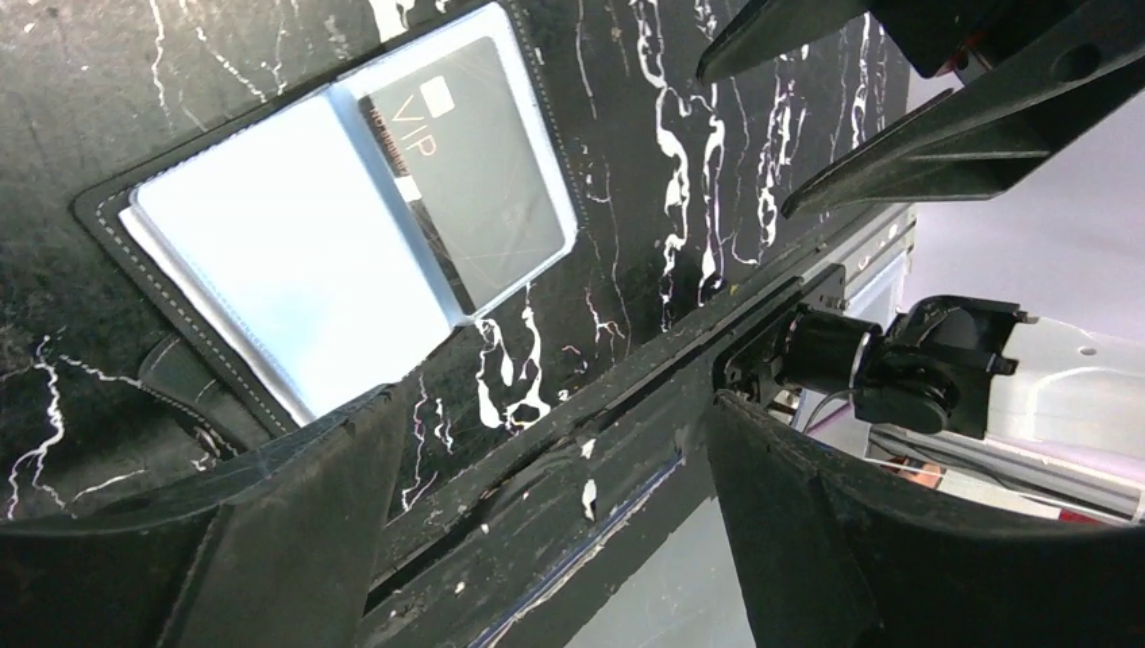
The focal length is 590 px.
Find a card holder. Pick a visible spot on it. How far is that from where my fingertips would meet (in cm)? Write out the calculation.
Where the fingertips would meet: pixel (552, 399), depth ≈ 14.9 cm
Card holder: pixel (331, 230), depth ≈ 18.4 cm
Forward = object depth - fingertip depth = 18.4 - 14.9 = 3.5 cm
Right of the fingertips ≈ -7.0 cm
Down from the fingertips ≈ -4.9 cm
Straight-line distance = √(forward² + right² + down²) = √(3.5² + (-7.0)² + (-4.9)²) = 9.2 cm
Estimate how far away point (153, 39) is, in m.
0.149
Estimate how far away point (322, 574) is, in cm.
9.9
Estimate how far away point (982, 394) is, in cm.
34.5
